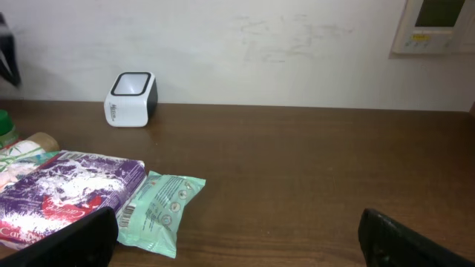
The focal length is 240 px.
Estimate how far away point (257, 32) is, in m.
0.537
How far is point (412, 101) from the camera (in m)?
0.596
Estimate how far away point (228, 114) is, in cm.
57.9
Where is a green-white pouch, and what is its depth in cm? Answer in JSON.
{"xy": [149, 219], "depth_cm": 25.6}
